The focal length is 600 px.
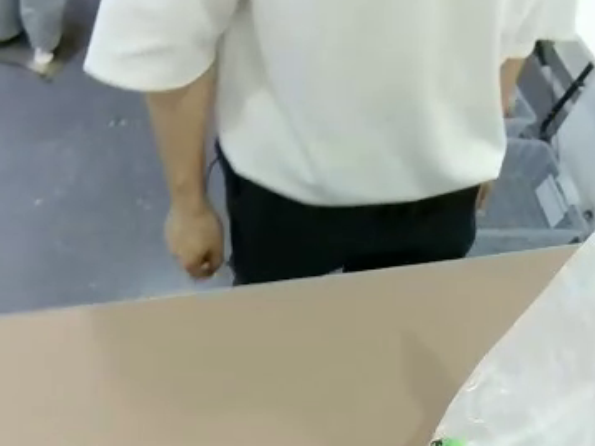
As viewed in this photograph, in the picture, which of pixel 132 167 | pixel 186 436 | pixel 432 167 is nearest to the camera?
pixel 186 436

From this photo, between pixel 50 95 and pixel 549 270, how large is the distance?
1.60 meters

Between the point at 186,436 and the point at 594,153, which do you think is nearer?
the point at 186,436

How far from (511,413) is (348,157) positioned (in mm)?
286

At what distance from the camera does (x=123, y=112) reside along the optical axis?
1.76 metres

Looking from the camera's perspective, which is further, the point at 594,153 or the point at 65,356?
the point at 594,153

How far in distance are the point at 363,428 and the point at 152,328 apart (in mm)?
198

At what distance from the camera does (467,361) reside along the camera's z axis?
539 millimetres

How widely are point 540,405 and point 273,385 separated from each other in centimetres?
22.0

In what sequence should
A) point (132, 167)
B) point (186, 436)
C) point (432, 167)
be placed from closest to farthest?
point (186, 436)
point (432, 167)
point (132, 167)

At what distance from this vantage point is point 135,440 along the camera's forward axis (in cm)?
43.4

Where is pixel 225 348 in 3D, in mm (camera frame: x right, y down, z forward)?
(-61, 105, 496)

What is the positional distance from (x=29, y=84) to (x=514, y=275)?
166.2 centimetres

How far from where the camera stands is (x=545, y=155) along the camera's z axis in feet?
5.78

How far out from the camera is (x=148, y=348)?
0.48 meters

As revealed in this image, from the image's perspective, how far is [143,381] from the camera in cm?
46.3

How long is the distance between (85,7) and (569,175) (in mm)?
1766

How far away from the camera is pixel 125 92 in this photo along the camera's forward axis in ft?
5.93

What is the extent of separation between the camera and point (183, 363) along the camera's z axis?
1.575ft

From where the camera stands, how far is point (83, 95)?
1.77 meters

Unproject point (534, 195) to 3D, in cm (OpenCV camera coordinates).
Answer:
(76.0, -10.3, 183.6)

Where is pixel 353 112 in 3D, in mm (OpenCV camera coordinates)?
(50, -101, 537)
